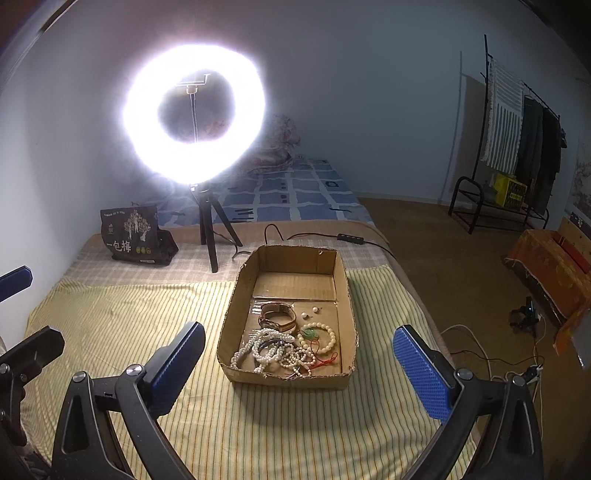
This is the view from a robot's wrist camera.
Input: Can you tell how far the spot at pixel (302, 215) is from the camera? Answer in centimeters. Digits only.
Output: 74.4
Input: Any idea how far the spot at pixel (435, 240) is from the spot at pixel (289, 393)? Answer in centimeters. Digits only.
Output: 141.4
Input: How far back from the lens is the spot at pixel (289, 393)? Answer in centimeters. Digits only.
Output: 27.1
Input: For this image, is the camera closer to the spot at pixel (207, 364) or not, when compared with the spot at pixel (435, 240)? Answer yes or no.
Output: Yes
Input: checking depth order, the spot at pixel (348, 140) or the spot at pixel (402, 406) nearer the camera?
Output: spot at pixel (402, 406)
